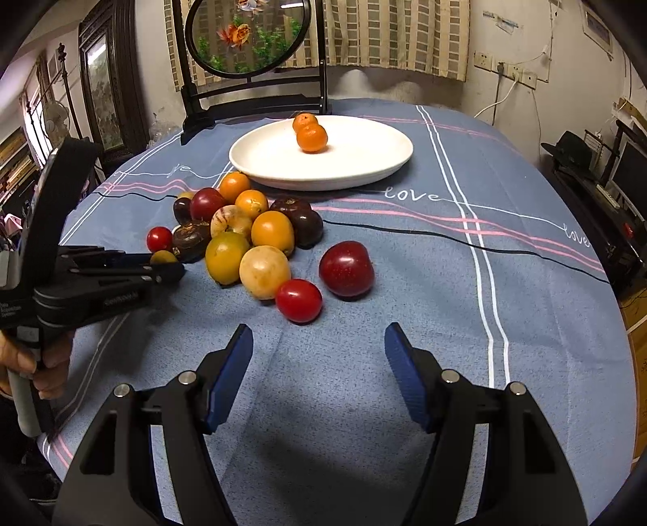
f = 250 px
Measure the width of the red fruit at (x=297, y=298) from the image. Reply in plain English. The width across the red fruit at (x=297, y=298) works out to 1.2 inches.
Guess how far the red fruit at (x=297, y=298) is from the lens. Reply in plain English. In camera coordinates, the red fruit at (x=297, y=298) has a depth of 6.1 inches.
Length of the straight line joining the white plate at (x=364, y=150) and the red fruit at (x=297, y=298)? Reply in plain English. The distance separating the white plate at (x=364, y=150) and the red fruit at (x=297, y=298) is roughly 10.8 inches.
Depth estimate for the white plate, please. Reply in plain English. In camera coordinates, the white plate has a depth of 13.3 inches.
